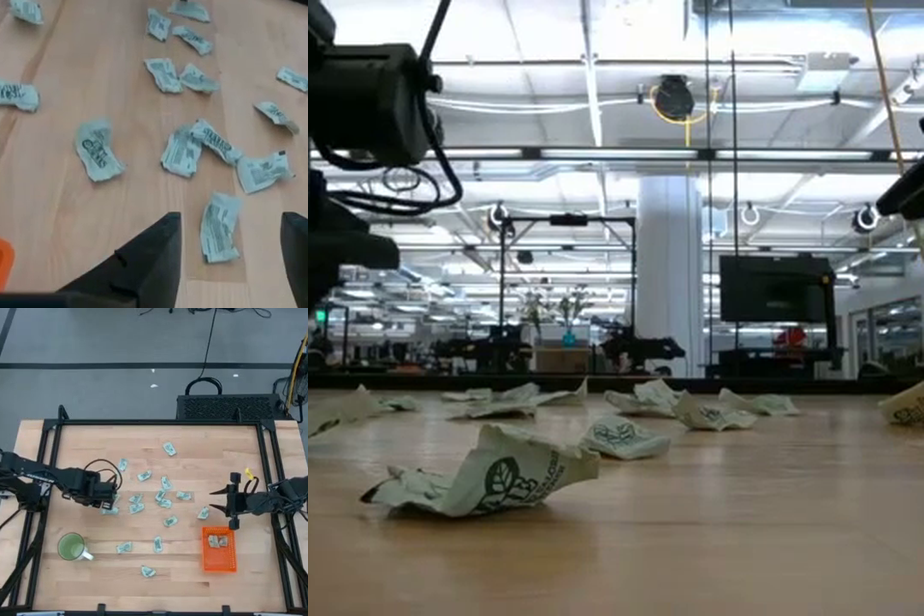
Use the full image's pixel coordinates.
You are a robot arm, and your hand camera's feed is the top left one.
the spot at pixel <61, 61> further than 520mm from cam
nope

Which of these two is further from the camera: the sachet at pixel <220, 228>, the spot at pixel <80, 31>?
The spot at pixel <80, 31> is the more distant one.

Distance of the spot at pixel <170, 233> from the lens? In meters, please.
0.086m or so.

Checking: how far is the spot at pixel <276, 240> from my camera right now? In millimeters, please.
267mm from the camera.

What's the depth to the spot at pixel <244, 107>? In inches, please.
I'd estimate 14.6in.

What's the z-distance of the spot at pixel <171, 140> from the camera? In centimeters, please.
The depth is 30.5cm.

